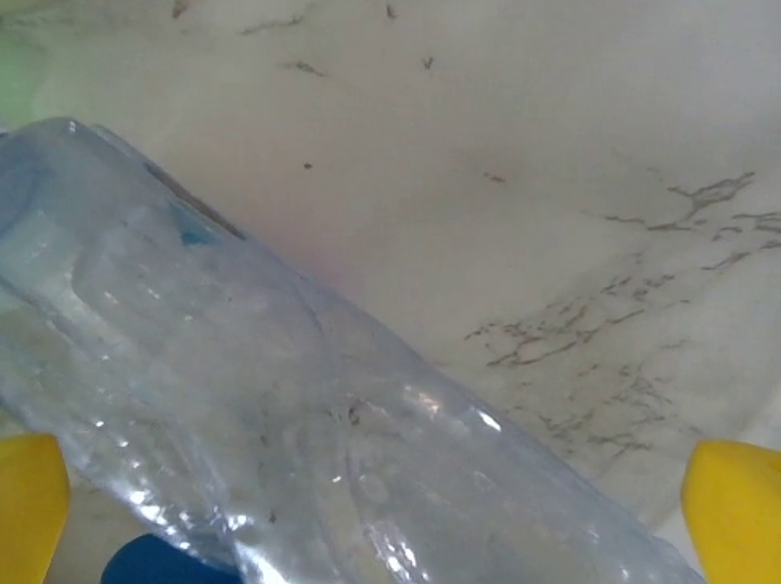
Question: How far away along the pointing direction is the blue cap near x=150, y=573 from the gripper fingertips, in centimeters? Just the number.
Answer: 1.5

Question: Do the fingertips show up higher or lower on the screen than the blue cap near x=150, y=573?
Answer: higher

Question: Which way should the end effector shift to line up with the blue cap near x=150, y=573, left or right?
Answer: left

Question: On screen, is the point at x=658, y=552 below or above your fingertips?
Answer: below

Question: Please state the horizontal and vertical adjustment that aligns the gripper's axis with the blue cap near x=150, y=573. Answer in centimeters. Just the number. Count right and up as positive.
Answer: [-4.5, -4.4]

